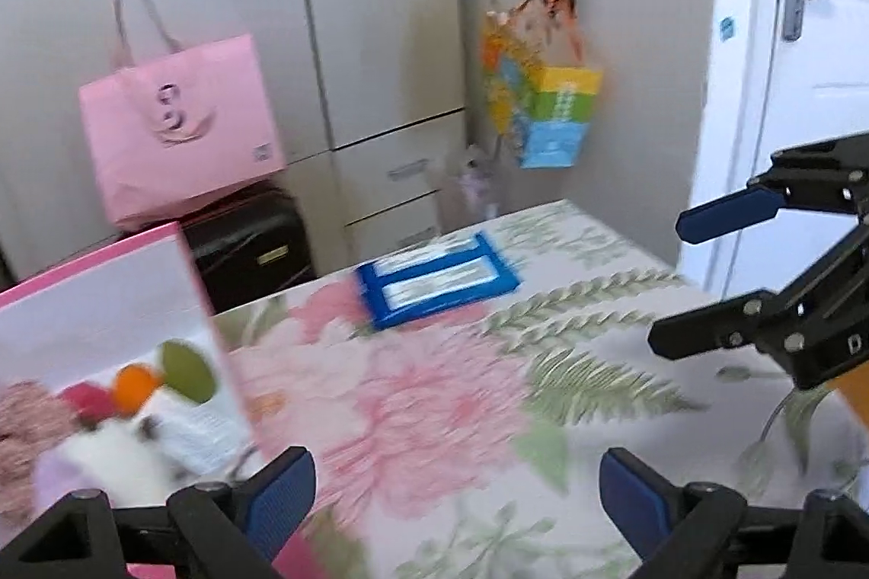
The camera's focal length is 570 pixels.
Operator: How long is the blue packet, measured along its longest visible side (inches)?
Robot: 4.8
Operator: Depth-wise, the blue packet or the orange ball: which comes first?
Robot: orange ball
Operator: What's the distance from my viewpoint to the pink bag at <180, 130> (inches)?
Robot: 32.0
